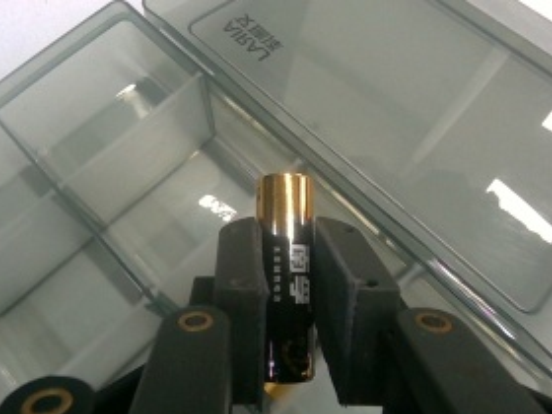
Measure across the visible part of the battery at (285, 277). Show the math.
Actual span ≈ 4.8 cm
Endpoints: (285, 174), (285, 383)
Span in the image = 383 − 174 = 209 px
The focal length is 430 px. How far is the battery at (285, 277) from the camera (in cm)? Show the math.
Distance from the camera = focal length × actual span ÷ span in the image = 430 × 4.8 ÷ 209 = 9.9 cm
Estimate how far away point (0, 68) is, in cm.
20.4
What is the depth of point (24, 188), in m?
0.182
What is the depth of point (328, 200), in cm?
17.4
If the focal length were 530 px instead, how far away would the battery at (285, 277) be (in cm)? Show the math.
Distance from the camera = focal length × actual span ÷ span in the image = 530 × 4.8 ÷ 209 = 12.2 cm
